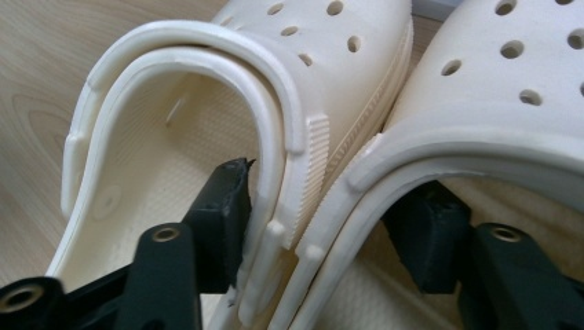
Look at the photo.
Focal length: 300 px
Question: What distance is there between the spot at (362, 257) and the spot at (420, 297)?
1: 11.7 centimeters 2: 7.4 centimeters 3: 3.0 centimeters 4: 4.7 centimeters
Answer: 3: 3.0 centimeters

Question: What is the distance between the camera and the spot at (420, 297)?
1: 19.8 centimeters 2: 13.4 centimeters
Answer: 2: 13.4 centimeters

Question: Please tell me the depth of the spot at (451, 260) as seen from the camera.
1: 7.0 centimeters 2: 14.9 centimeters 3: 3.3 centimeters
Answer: 1: 7.0 centimeters

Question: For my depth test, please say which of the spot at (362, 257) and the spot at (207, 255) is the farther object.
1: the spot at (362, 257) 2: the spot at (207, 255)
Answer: 1: the spot at (362, 257)

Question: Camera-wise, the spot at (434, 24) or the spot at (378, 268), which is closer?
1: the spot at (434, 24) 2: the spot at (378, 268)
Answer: 2: the spot at (378, 268)

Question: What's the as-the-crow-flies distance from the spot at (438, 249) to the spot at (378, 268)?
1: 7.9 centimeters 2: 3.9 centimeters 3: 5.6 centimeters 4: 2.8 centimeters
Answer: 1: 7.9 centimeters

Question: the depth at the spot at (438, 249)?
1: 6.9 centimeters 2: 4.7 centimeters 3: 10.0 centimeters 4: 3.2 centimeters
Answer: 1: 6.9 centimeters

